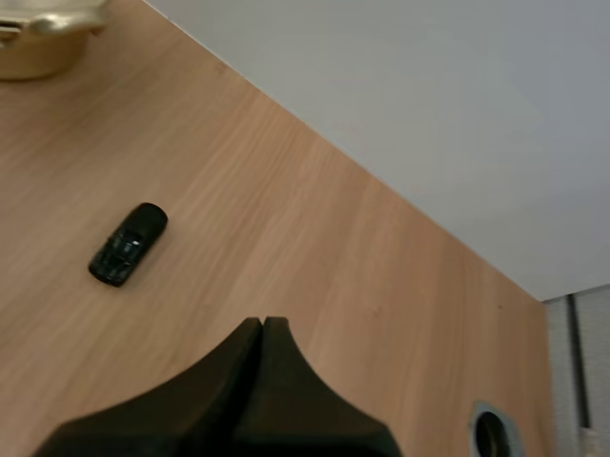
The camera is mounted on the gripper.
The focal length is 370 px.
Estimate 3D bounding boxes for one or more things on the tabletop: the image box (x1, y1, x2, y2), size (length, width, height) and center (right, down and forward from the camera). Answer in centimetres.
1. black toy car: [89, 203, 168, 287]; [6.4, 2.7, 1.9]; [-13.0, 1.3, 27.4] cm

